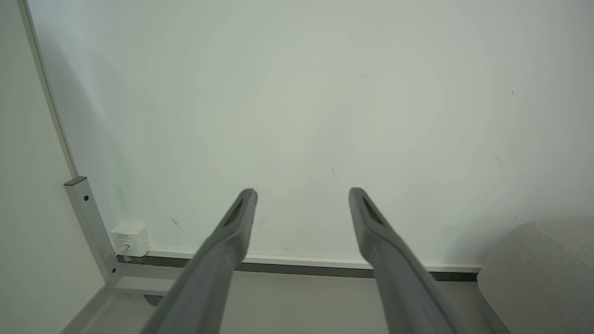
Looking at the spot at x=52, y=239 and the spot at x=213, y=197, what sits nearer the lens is the spot at x=52, y=239.
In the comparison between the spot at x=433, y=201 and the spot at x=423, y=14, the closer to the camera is the spot at x=423, y=14.
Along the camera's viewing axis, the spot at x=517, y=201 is 24.4 inches out.
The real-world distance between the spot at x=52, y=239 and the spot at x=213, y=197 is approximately 13.8 inches.
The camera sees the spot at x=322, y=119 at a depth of 21.9 inches.
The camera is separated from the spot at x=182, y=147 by 23.5 inches.
